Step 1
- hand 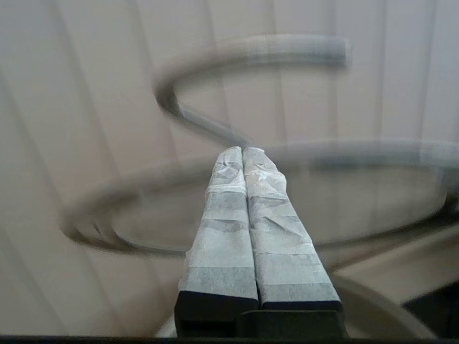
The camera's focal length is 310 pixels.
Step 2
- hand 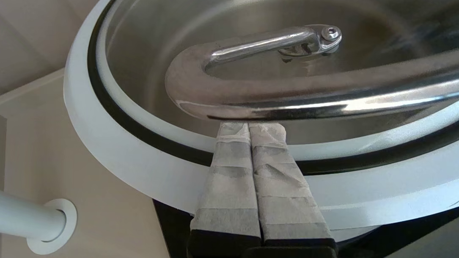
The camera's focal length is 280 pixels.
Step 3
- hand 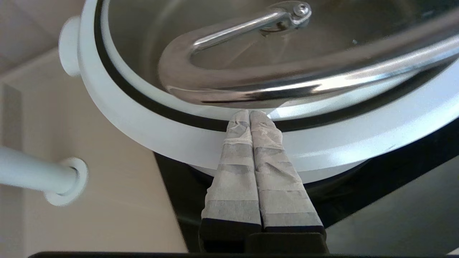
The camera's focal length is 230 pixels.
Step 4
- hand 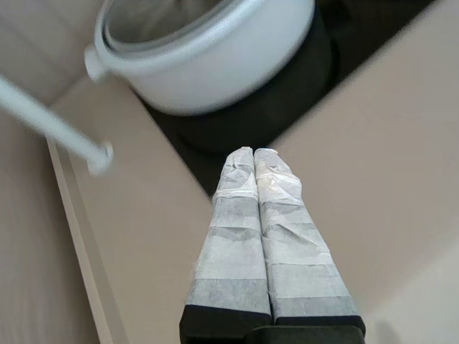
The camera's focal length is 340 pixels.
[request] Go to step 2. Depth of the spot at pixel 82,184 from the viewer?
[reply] That's 0.309 meters.
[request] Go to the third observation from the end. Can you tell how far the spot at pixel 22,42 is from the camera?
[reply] I'd say 0.346 meters.
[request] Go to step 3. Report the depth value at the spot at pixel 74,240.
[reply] About 0.250 meters from the camera.
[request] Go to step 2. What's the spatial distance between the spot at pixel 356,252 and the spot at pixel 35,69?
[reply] Approximately 0.451 meters.
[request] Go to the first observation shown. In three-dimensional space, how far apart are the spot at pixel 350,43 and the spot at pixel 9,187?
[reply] That's roughly 0.442 meters.
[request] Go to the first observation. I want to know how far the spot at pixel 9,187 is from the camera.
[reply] 0.336 meters, roughly.
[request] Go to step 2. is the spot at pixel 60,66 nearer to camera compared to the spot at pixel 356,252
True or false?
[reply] False
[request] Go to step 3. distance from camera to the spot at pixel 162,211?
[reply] Roughly 0.245 meters from the viewpoint.
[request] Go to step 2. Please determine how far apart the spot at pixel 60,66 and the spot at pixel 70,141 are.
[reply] 0.127 meters or so.
